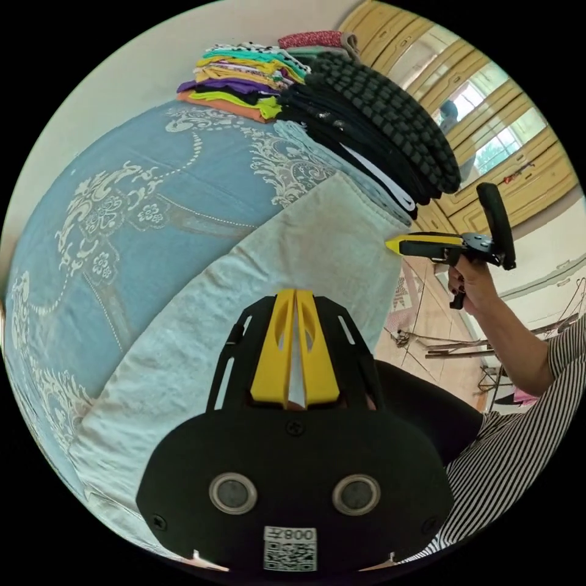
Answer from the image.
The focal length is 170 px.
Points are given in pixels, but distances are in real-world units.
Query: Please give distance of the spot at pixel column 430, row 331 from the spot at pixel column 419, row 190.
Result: 170.2 centimetres
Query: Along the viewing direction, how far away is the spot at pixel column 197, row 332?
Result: 22.7 centimetres
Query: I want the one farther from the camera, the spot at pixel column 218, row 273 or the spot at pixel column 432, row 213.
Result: The spot at pixel column 432, row 213
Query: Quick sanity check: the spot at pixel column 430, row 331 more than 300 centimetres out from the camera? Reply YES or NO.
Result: NO
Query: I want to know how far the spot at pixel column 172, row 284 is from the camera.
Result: 25.7 centimetres
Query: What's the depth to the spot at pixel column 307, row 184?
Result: 41.3 centimetres
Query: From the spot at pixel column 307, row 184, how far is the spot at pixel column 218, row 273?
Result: 34.8 centimetres
